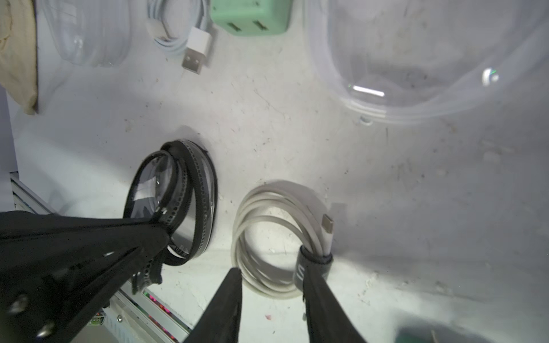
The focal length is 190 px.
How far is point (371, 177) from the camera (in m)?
0.106
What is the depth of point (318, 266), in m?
0.108
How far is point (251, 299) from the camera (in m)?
0.158
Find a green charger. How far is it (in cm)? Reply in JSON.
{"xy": [244, 17], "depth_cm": 10.0}
